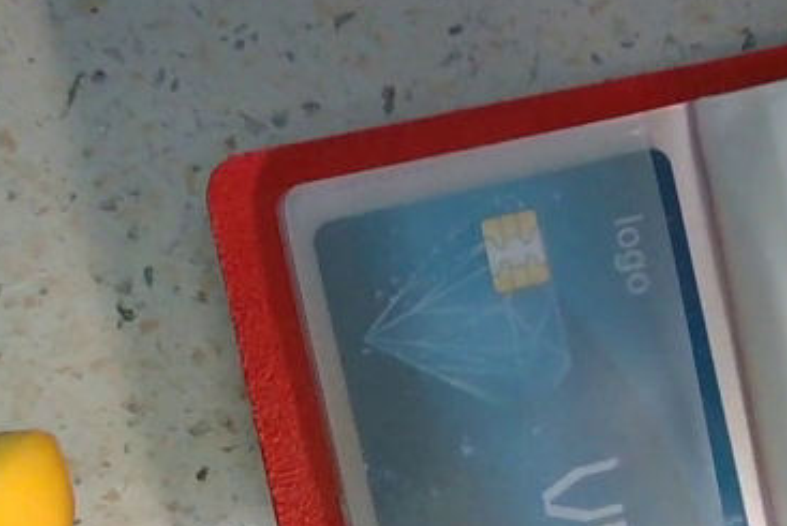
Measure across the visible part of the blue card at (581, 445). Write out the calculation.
Real span ≈ 5.3 cm
Edge pixels: (372, 489), (721, 416)
Apparent span = √((721 − 372)² + (489 − 416)²) = 357 px
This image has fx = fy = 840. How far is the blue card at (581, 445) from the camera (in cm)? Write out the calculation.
Distance = focal length × real span ÷ apparent span = 840 × 5.3 ÷ 357 = 12.5 cm
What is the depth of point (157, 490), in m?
0.129
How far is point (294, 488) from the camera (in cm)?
12.4
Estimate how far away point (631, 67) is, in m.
0.135
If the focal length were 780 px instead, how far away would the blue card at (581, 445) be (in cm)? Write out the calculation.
Distance = focal length × real span ÷ apparent span = 780 × 5.3 ÷ 357 = 11.6 cm
